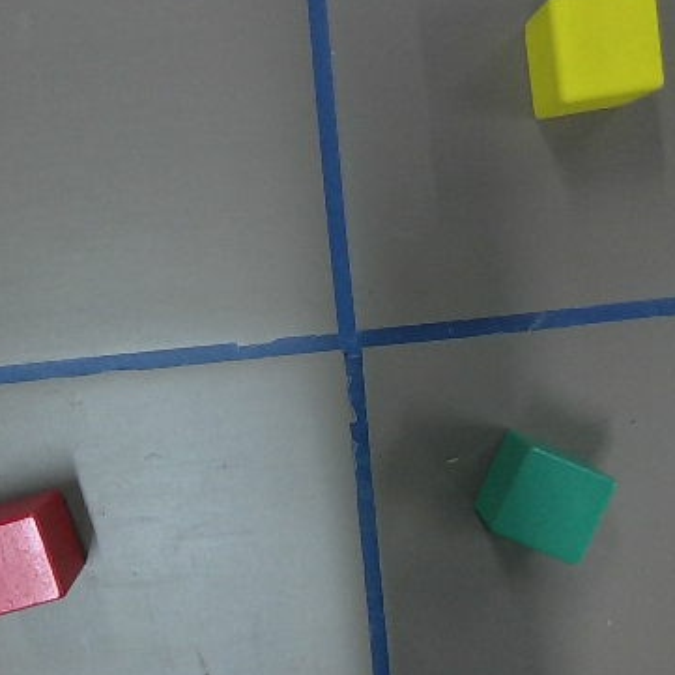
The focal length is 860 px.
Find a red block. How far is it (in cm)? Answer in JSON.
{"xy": [21, 552], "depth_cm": 45.8}
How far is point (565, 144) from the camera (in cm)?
46.1
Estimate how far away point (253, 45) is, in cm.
45.7
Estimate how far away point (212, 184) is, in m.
0.470
